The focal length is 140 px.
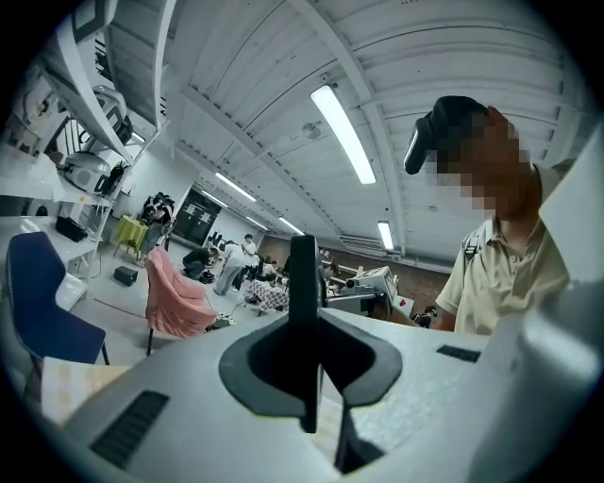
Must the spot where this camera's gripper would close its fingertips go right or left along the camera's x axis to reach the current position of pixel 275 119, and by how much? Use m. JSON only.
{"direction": "left", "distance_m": 0.419}

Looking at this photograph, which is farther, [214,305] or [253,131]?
[214,305]

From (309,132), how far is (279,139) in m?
0.862

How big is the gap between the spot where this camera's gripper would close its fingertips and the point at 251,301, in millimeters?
3414

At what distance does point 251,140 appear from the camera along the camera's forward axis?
2046 millimetres

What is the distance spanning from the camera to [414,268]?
3.565 m

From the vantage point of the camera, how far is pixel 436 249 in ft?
9.136

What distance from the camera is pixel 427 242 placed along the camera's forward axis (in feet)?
9.051

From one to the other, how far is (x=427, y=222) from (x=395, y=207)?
851mm

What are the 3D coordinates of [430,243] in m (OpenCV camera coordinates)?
(2.975, 0.031, 2.713)

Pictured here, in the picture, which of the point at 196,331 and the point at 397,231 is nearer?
the point at 196,331

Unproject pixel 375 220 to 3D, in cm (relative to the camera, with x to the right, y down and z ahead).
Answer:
(158.7, -50.4, 299.6)

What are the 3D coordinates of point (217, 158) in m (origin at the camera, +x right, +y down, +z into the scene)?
(-2.147, -2.090, 2.882)

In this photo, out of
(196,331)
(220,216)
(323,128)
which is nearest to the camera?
(196,331)

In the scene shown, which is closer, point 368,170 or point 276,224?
point 368,170

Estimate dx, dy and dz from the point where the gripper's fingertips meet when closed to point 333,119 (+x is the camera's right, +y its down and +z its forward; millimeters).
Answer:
(259, -1195, 948)

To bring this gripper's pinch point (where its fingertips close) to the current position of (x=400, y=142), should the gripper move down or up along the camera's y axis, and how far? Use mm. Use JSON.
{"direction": "up", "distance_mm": 1193}

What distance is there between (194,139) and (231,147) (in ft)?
3.779

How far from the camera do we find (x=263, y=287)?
106.53 inches

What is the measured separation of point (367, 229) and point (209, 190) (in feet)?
17.158

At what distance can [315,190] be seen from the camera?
114.66 inches

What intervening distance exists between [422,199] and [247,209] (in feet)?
16.259

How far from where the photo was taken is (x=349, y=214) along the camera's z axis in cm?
328.9

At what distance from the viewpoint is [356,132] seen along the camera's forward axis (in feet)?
3.661

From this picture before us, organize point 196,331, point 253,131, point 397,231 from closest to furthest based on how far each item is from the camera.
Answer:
1. point 196,331
2. point 253,131
3. point 397,231

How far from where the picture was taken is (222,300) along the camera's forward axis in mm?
2674

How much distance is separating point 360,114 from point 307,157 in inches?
44.01
